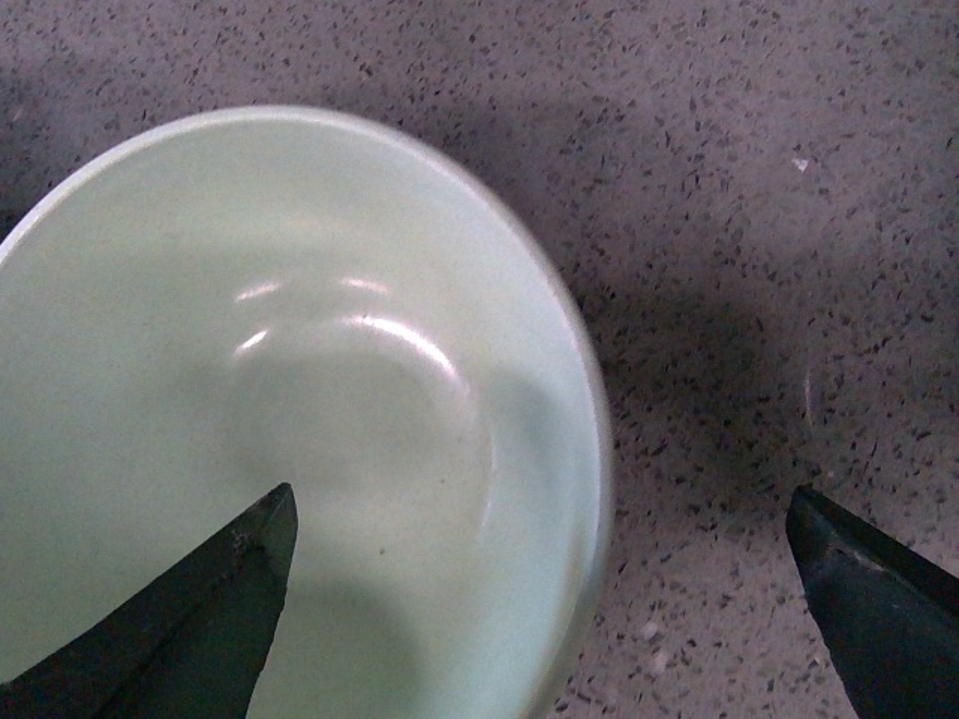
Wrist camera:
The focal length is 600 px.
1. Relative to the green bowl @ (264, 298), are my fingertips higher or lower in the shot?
Lower
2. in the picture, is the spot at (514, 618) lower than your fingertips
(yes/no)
Yes
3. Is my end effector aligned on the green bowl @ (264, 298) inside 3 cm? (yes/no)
No
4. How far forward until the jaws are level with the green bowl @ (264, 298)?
0.066 m
